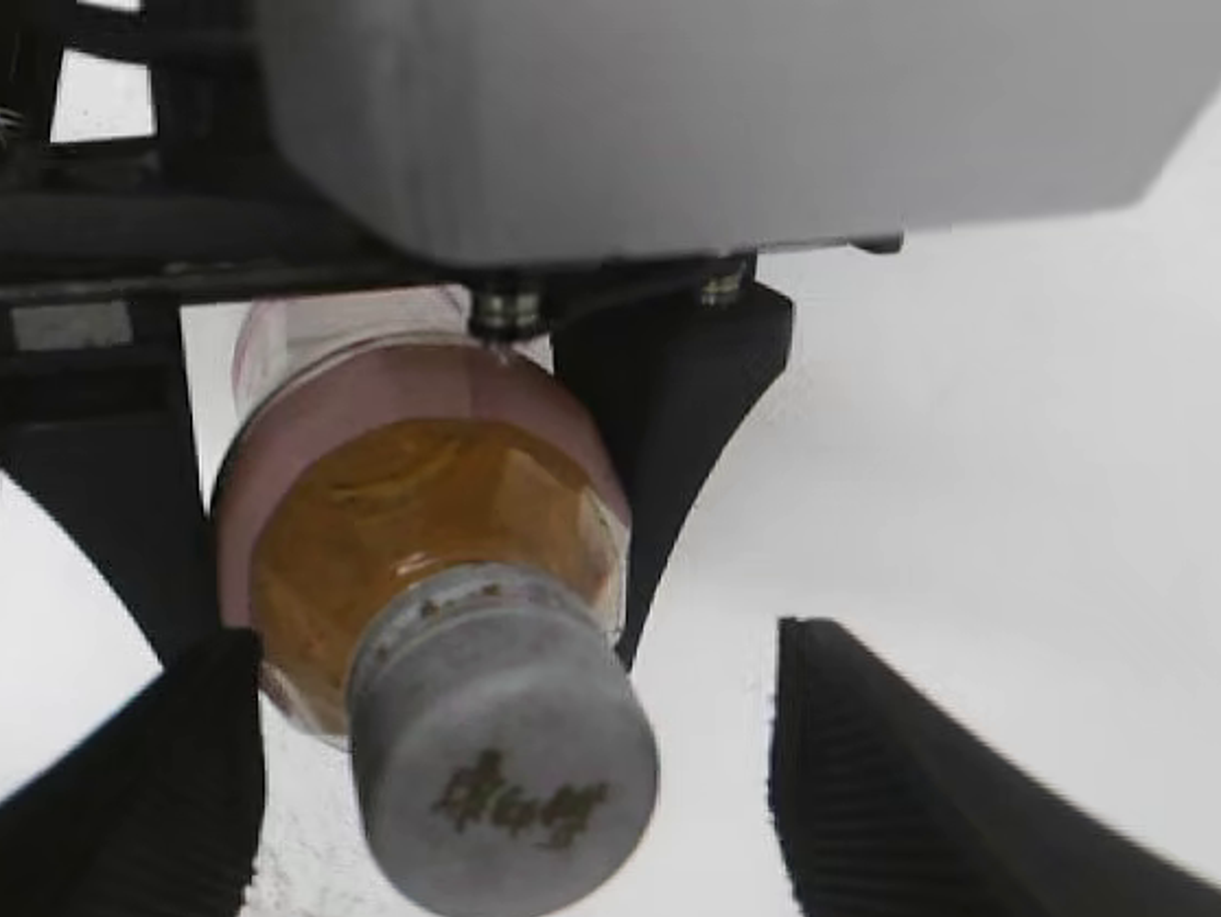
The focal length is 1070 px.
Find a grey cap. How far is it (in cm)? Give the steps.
Location: (504, 753)
Edge pixels: (466, 568), (536, 916)
Size in pixels = sqrt((536 - 466)**2 + (916 - 568)**2) = 355 px
Physical size ~ 3.4 cm
Depth = focal length * physical size / size in pixels = 1070 * 3.4 / 355 = 10.2 cm
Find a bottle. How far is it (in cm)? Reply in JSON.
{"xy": [423, 513], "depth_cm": 12.6}
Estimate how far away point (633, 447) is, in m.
0.156
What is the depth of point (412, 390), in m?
0.137
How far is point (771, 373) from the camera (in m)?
0.151
